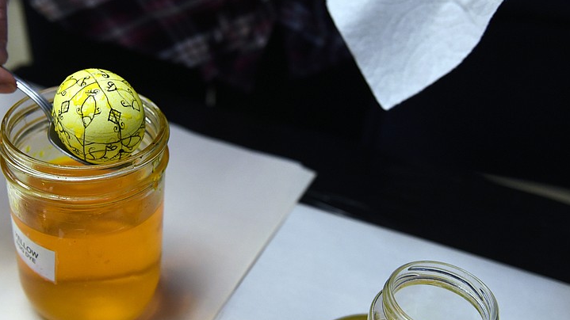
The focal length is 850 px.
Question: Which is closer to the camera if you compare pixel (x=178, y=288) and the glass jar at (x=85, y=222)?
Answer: the glass jar at (x=85, y=222)

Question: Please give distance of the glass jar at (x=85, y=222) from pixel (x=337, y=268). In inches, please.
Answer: ~6.7 inches

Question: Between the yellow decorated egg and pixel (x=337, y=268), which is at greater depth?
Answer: pixel (x=337, y=268)

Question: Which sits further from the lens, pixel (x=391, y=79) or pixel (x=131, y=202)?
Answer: pixel (x=391, y=79)

